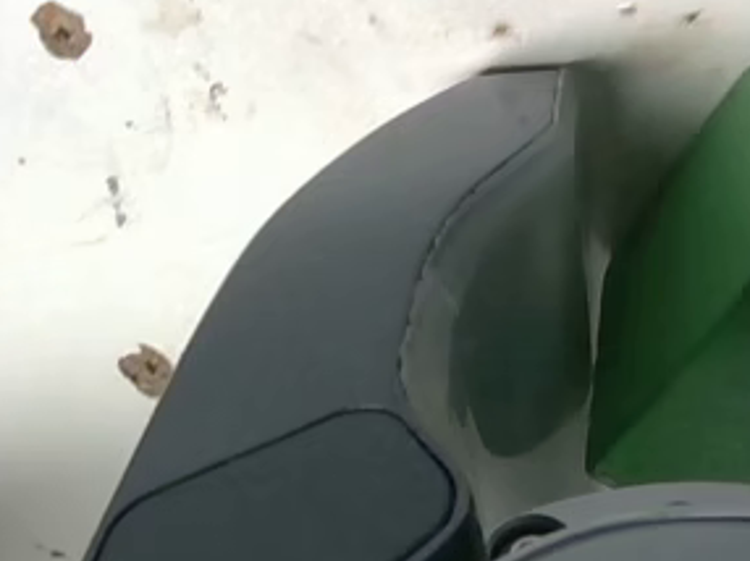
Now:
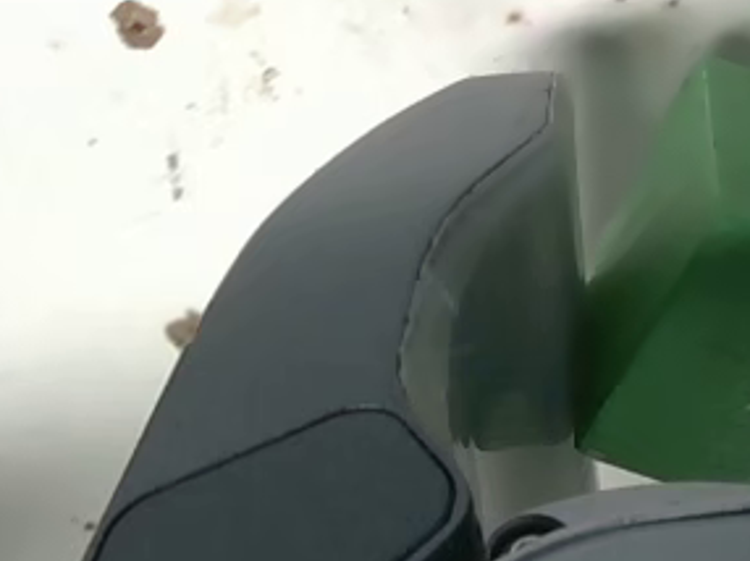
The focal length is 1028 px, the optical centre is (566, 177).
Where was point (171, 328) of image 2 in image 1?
[124, 363]
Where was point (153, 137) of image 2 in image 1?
[89, 158]
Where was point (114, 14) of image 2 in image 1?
[34, 18]
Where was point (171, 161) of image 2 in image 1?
[112, 184]
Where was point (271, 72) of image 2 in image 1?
[218, 87]
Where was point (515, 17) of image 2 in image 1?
[502, 29]
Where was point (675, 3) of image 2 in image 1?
[693, 18]
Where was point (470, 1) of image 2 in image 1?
[449, 10]
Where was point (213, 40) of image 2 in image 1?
[150, 50]
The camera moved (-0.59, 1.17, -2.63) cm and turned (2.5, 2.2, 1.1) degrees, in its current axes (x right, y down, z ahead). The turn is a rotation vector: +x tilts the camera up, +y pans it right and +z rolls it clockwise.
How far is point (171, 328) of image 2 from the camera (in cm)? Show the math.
Same point in image 1: (124, 363)
Lens distortion: small
Without the rotation = (124, 363) rotated by (-2.5, -2.2, -1.1) degrees = (76, 423)
Disparity in x = 76 - 171 = -95 px
Pixels from centre = 76 - 566 = -490 px
Depth = (focal length × move right - pixels from centre × move ahead) / disparity = (1028 × (-0.59) - (-490) × (-2.63)) / (-95) = (-606.52 - 1288.7) / (-95) = -1895.22 / (-95) = 19.9 cm
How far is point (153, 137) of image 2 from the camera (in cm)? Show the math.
Same point in image 1: (89, 158)
Lens distortion: small
Without the rotation = (89, 158) rotated by (-2.5, -2.2, -1.1) degrees = (40, 213)
Disparity in x = 40 - 153 = -113 px
Pixels from centre = 40 - 566 = -526 px
Depth = (focal length × move right - pixels from centre × move ahead) / disparity = (1028 × (-0.59) - (-526) × (-2.63)) / (-113) = (-606.52 - 1383.38) / (-113) = -1989.9 / (-113) = 17.6 cm
